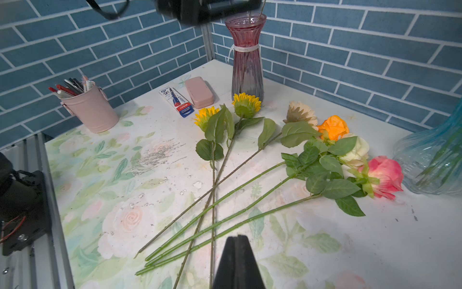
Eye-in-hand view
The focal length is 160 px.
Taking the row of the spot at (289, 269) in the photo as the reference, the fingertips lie above it.
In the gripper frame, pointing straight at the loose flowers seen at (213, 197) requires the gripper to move down.
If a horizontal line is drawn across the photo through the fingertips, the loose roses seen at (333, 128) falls above it.
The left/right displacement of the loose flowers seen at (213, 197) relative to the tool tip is 0.04 m left.
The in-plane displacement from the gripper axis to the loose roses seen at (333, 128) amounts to 0.23 m right and 0.04 m down.
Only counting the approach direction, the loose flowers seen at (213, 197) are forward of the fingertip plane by 0.19 m.
